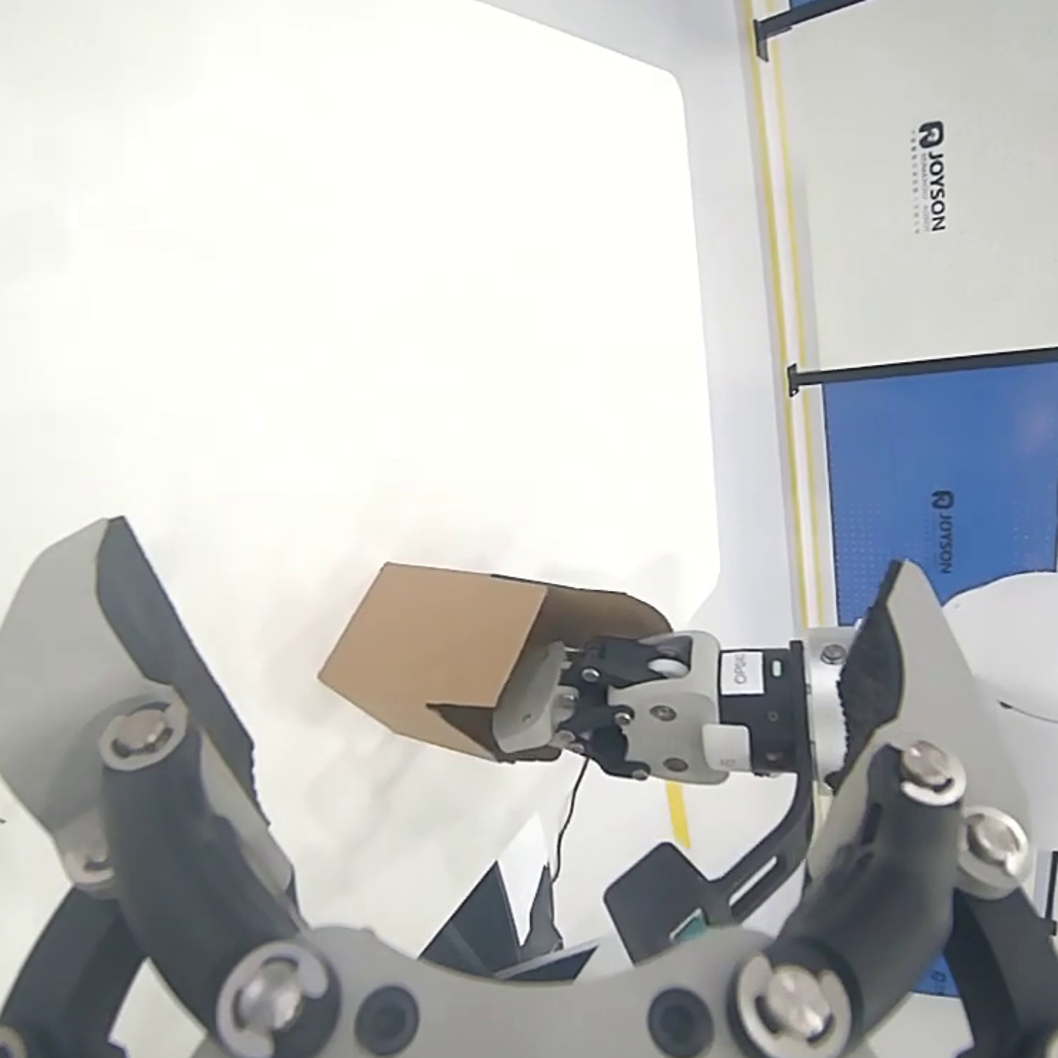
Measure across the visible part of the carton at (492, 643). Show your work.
Real size ≈ 9.1 cm
Edge pixels: (477, 754), (502, 577)
Apparent size = √((502 - 477)² + (754 - 577)²) = 179 px
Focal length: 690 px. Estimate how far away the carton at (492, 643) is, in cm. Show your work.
Depth = focal length × real size / apparent size = 690 × 9.1 / 179 = 35.1 cm
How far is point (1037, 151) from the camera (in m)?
2.372
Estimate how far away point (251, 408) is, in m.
0.330
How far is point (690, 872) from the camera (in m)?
0.251
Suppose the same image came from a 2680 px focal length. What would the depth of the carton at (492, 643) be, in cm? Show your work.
Depth = focal length × real size / apparent size = 2680 × 9.1 / 179 = 136.2 cm
